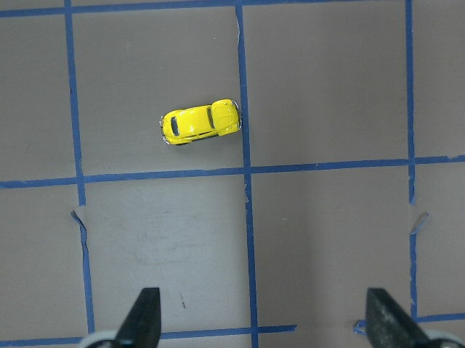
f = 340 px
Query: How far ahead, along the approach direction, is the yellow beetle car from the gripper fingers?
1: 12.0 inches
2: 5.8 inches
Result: 1
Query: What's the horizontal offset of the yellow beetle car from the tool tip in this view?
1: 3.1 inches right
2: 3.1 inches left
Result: 2
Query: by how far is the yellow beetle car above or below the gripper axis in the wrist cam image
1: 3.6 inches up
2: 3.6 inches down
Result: 1
